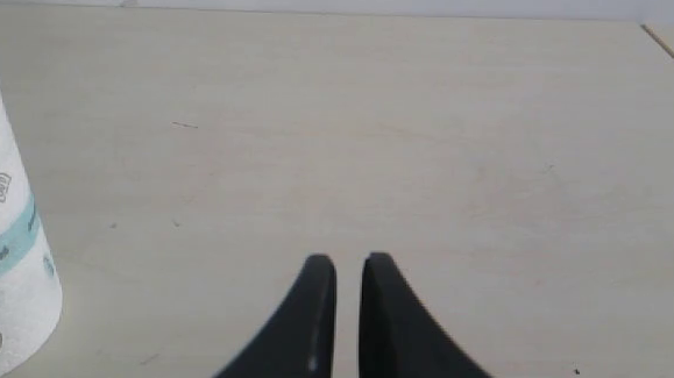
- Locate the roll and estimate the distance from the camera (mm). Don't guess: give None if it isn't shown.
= <8, 236>, 261 millimeters
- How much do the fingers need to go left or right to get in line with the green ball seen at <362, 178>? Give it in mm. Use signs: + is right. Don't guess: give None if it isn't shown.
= None
